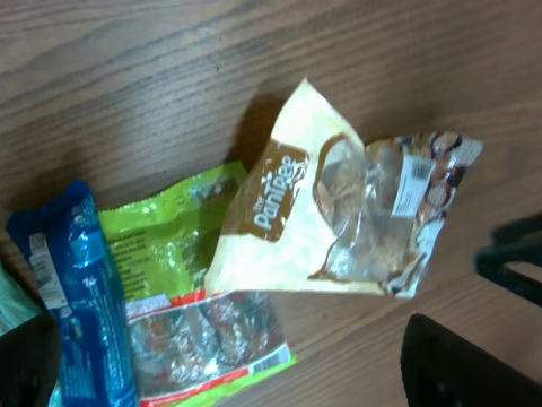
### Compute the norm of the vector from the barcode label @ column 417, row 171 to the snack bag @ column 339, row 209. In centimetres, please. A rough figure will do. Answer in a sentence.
The 3D distance between the barcode label @ column 417, row 171 and the snack bag @ column 339, row 209 comes to 8 cm.

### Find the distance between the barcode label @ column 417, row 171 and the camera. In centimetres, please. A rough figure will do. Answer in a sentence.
In camera coordinates, the barcode label @ column 417, row 171 has a depth of 30 cm.

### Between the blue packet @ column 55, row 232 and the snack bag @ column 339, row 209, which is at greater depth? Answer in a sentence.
Depth comparison of the blue packet @ column 55, row 232 and the snack bag @ column 339, row 209: the farther is the snack bag.

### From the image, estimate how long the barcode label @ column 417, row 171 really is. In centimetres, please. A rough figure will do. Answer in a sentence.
The length of the barcode label @ column 417, row 171 is about 5 cm.

